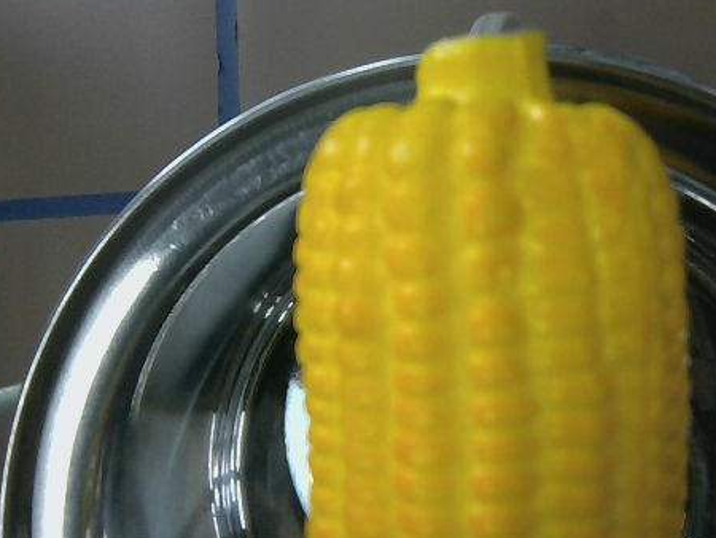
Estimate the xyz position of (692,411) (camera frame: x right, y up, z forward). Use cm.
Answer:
(9.7, -4.2, 20.8)

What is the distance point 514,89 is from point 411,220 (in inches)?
1.03

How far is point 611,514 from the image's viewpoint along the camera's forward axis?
0.107 m

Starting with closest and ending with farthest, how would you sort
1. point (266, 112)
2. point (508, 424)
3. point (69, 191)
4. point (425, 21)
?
point (508, 424), point (266, 112), point (425, 21), point (69, 191)

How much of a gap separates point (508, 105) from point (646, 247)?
30 millimetres

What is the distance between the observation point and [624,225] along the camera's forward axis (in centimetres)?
10.7

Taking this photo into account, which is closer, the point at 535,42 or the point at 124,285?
the point at 535,42

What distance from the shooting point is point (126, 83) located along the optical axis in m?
0.336

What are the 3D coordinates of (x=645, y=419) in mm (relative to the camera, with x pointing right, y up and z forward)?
(43, -23, 108)

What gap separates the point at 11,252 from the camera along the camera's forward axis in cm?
35.3

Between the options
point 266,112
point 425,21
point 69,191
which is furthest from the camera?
point 69,191

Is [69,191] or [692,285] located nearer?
[692,285]

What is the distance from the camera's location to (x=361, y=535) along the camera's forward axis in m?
0.113

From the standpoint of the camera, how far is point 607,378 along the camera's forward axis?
0.106 metres

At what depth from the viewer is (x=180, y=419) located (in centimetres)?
21.7

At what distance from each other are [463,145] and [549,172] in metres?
0.013

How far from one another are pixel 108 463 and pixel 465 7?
21.2 cm

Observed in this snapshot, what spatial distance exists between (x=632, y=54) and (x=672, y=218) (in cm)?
18.9

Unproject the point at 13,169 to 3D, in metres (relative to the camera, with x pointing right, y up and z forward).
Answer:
(-0.157, 0.046, 0.351)

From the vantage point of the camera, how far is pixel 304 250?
12.1 centimetres

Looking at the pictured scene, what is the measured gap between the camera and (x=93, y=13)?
1.116 feet

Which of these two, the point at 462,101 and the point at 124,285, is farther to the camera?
the point at 124,285
